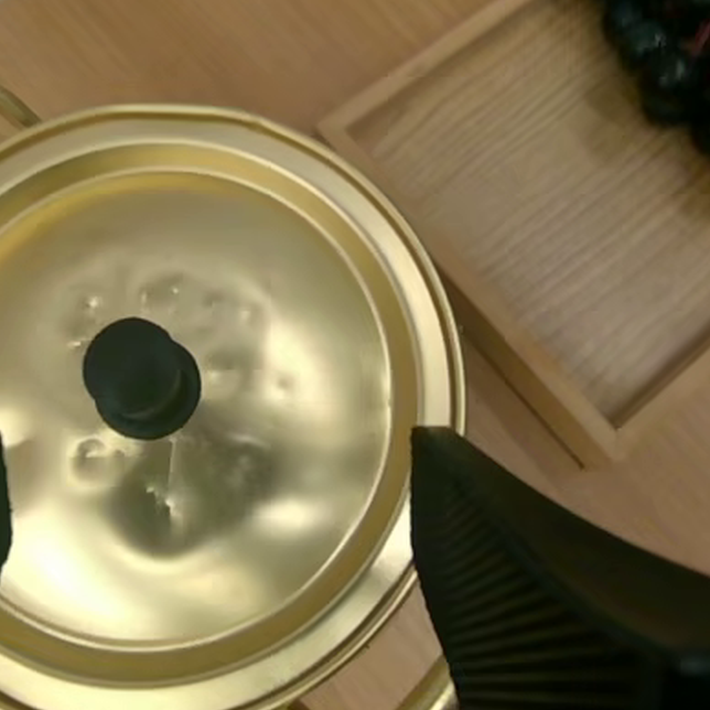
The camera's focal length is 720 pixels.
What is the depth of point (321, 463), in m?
0.186
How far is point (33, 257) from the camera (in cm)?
20.1
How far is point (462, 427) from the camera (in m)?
0.187
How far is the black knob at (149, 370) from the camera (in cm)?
17.0
